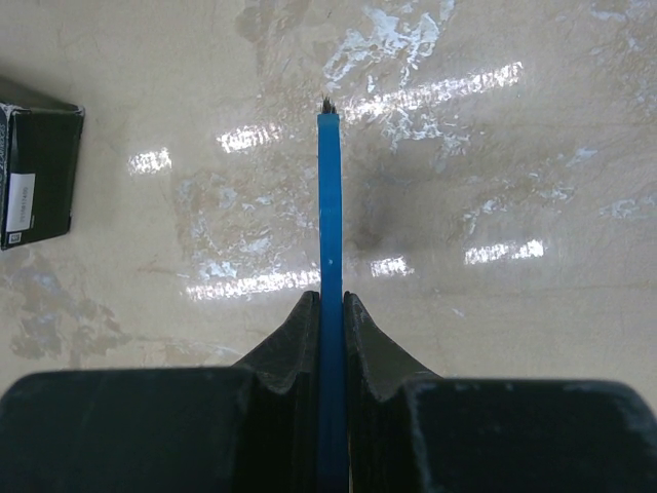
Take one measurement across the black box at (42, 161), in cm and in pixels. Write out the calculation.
True size ≈ 9.9 cm
Edge pixels: (42, 95), (42, 239)
Apparent size = 239 - 95 = 144 px
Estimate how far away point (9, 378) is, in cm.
37.3
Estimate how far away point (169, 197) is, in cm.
28.4
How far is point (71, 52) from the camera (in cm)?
27.3
